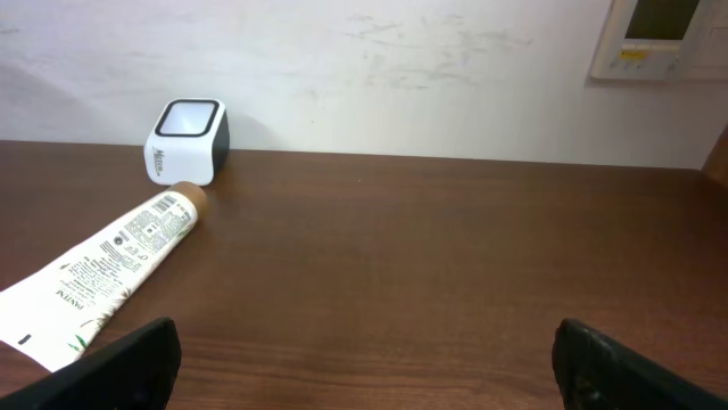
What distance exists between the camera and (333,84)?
572mm

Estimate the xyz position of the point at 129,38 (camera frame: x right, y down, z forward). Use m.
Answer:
(-0.345, -0.246, 0.545)

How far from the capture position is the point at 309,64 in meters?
0.557

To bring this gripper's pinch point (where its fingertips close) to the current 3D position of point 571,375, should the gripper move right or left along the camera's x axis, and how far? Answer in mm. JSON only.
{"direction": "right", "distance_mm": 50}

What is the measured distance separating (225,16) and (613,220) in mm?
598

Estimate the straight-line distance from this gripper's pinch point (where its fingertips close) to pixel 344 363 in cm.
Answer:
20.1

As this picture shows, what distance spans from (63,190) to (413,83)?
51.2 cm

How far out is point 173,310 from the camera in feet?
1.035

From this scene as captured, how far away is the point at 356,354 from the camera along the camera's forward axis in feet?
0.931

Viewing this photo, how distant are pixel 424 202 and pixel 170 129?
1.182ft

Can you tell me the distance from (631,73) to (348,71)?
0.425 metres

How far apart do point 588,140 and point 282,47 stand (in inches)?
20.23

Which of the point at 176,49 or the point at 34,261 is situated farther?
the point at 176,49

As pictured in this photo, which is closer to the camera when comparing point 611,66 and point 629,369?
point 629,369

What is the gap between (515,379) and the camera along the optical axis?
269mm

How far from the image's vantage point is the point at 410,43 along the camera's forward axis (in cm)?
53.8

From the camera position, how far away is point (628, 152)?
2.018 ft

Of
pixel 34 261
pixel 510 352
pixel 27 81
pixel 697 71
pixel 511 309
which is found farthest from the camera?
pixel 27 81

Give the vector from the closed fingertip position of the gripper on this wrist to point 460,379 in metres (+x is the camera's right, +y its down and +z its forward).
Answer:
(0.073, 0.093, 0.173)

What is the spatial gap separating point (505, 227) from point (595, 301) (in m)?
0.130

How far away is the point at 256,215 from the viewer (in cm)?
45.0

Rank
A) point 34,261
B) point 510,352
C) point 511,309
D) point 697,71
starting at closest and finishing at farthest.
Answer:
1. point 510,352
2. point 511,309
3. point 34,261
4. point 697,71

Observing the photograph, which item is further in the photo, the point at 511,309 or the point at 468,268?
the point at 468,268

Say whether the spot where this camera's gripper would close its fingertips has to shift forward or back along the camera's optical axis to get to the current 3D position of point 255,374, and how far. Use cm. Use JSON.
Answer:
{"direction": "forward", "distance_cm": 17.2}

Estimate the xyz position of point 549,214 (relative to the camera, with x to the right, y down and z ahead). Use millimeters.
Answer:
(246, 14, 478)

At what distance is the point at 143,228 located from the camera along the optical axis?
0.337 metres

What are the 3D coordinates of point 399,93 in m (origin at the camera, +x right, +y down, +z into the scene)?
(0.061, -0.171, 0.577)
